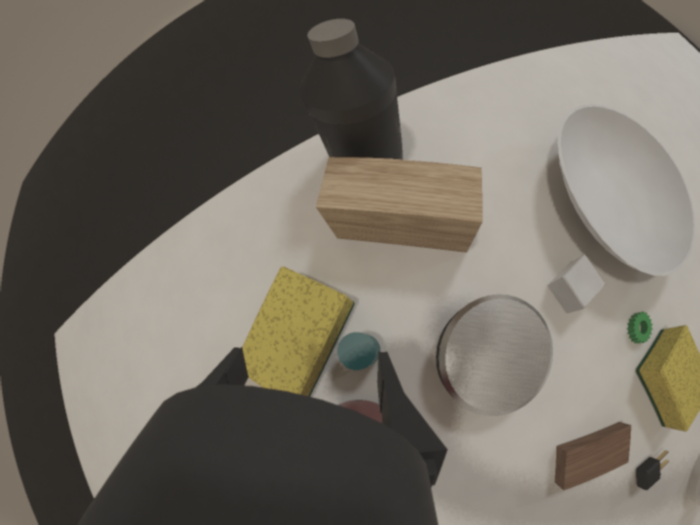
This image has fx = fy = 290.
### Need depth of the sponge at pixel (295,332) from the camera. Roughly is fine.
It's roughly 20 centimeters from the lens.

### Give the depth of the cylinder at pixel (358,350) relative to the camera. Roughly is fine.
Roughly 19 centimeters from the viewpoint.

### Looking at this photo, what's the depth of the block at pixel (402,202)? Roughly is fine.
Approximately 19 centimeters.

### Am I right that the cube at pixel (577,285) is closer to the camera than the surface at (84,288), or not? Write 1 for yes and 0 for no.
1

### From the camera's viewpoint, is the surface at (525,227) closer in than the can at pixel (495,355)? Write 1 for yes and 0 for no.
0

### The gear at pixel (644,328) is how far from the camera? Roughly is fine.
16 centimeters, roughly.

